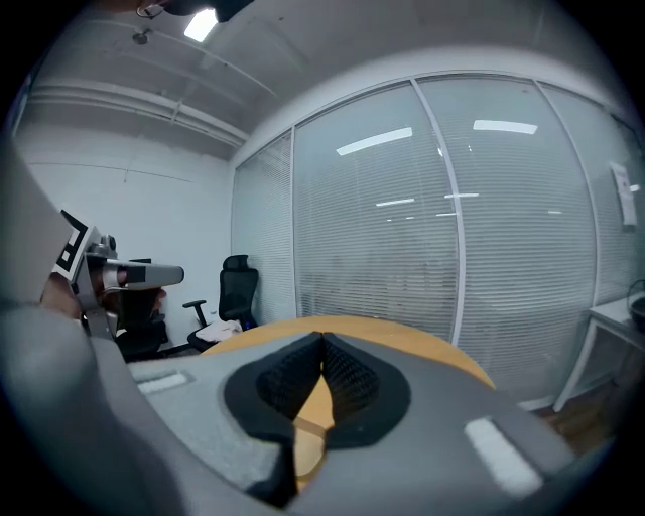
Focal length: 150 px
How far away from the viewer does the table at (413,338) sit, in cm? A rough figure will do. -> 58 centimeters.
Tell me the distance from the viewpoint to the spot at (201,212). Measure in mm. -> 1609 millimeters.
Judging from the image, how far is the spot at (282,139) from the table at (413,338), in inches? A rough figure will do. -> 75 inches.
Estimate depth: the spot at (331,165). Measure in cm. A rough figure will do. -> 102 centimeters.
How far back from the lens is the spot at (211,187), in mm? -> 1707 millimeters.
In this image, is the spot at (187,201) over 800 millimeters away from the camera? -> Yes.
